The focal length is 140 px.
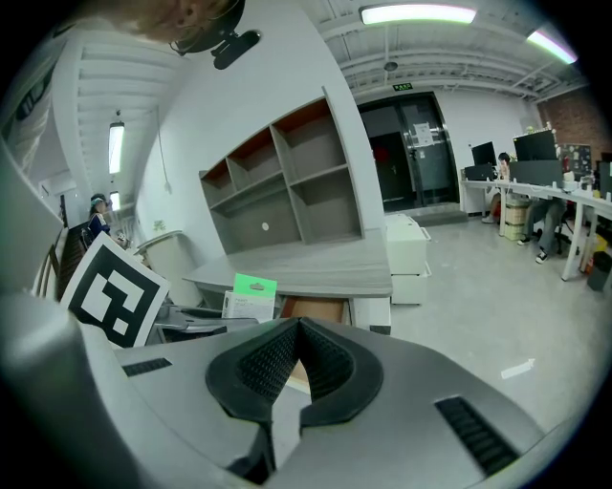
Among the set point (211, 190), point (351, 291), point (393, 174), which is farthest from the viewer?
point (393, 174)

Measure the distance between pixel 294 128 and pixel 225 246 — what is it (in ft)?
2.69

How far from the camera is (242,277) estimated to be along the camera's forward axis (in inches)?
6.75

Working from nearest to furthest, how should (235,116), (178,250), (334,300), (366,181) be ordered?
(334,300) → (366,181) → (235,116) → (178,250)

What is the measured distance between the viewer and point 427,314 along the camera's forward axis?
0.76m

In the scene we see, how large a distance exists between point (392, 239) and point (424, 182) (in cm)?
246.1

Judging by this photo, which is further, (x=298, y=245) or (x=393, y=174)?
(x=393, y=174)

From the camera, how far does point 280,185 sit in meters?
0.70

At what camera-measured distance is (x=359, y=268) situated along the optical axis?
1.094ft

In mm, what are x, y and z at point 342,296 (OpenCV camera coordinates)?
(75, 104, 267)

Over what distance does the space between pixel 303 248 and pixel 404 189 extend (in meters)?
3.00

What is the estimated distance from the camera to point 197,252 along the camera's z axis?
135.3 centimetres

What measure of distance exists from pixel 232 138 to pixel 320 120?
552 mm

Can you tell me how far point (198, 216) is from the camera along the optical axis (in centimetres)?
111.6

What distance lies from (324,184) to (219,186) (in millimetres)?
732

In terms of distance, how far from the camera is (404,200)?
2.60 metres

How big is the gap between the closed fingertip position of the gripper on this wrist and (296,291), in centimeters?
21.6

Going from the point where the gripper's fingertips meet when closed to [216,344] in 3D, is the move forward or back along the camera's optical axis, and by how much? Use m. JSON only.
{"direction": "back", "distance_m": 0.047}

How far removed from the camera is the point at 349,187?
583 mm

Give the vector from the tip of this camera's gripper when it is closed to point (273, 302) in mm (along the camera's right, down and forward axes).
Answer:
(-39, 34, 95)

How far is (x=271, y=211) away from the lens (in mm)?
793

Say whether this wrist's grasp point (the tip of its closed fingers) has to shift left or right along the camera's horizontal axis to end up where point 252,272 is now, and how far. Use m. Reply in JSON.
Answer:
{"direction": "left", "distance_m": 0.178}

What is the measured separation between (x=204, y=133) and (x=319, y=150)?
916 millimetres

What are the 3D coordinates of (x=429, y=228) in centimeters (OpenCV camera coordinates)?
(214.5, -25.5, 200.8)

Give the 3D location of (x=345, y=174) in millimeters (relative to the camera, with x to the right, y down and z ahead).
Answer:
(174, -292, 561)

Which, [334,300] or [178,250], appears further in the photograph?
[178,250]
